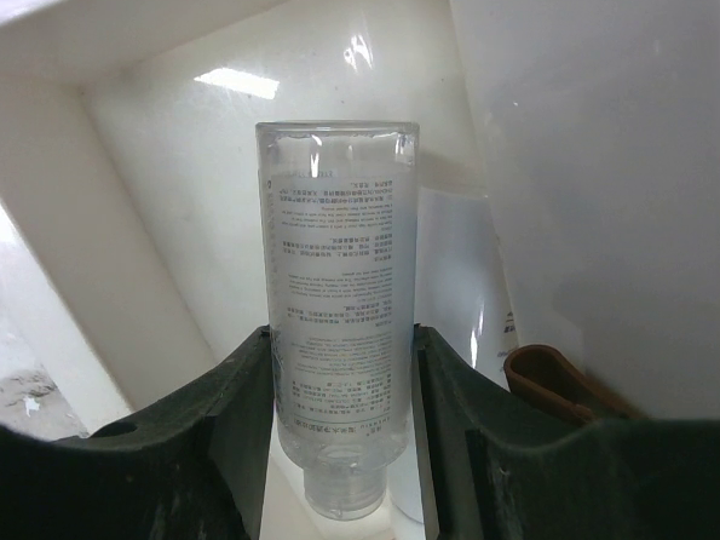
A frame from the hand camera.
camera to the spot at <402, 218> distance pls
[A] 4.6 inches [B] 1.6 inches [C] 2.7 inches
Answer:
A
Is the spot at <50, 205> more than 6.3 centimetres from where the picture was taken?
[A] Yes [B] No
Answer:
A
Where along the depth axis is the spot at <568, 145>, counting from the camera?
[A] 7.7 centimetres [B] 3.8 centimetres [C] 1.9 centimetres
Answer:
A
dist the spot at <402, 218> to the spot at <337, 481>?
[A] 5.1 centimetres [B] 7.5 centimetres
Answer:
B
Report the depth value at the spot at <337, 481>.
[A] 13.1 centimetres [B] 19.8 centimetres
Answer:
A
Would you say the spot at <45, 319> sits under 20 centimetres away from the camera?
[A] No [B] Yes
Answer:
B
